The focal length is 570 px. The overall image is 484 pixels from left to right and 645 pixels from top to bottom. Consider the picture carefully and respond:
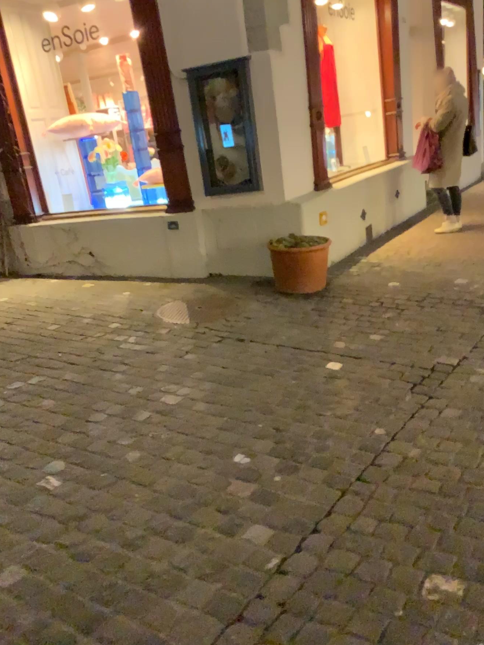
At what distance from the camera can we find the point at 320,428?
2.67 m

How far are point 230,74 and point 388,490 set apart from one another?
12.5 ft

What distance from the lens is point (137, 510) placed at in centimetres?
218

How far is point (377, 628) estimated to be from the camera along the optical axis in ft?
5.13

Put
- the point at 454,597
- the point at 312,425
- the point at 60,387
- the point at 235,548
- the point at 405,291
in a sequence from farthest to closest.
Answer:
the point at 405,291
the point at 60,387
the point at 312,425
the point at 235,548
the point at 454,597

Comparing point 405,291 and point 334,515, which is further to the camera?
point 405,291

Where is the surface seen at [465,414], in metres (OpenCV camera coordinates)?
(1.03, 0.42, 2.64)

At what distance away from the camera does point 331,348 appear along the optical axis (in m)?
3.53

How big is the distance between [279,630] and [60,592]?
715mm

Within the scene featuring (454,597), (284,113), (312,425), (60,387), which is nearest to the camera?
(454,597)

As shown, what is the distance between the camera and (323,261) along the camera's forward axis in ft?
15.4

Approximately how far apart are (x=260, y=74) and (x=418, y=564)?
410 centimetres

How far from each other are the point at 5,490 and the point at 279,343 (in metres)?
1.89

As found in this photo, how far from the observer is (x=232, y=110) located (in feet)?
15.8

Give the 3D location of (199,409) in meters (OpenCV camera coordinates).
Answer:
(-0.22, 0.44, 2.93)

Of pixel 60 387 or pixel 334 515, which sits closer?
pixel 334 515

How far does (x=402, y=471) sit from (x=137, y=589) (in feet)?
3.62

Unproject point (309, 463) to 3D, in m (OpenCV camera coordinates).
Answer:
(0.28, 0.59, 2.40)

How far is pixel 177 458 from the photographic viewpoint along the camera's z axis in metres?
2.51

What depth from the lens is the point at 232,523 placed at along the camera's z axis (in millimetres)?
2059

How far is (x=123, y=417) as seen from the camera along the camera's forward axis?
2921 millimetres

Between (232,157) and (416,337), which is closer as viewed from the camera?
(416,337)

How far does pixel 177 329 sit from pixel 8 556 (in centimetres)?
229
